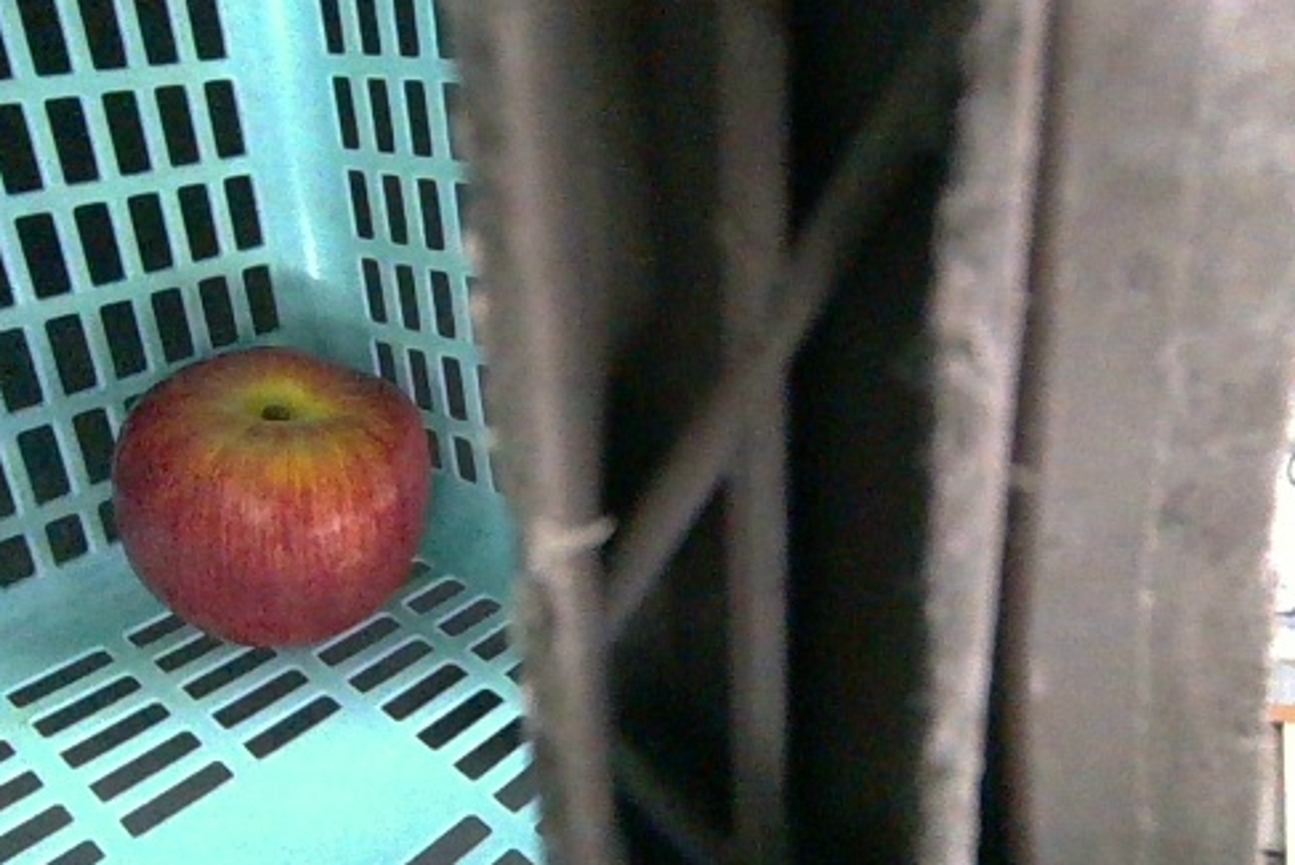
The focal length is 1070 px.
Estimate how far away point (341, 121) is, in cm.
29.1
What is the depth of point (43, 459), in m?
0.27
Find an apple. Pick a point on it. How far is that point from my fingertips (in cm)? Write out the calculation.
Where the fingertips would meet: at (869, 615), depth: about 10.2 cm
Apple: at (272, 493), depth: about 25.5 cm
Ahead = object depth - fingertip depth = 25.5 - 10.2 = 15.3 cm
Right of the fingertips: about -13.0 cm
Down from the fingertips: about 0.3 cm
Distance = sqrt(ahead^2 + right^2 + down^2) = sqrt(15.3^2 + (-13.0)^2 + 0.3^2) = 20.1 cm
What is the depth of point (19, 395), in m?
0.27
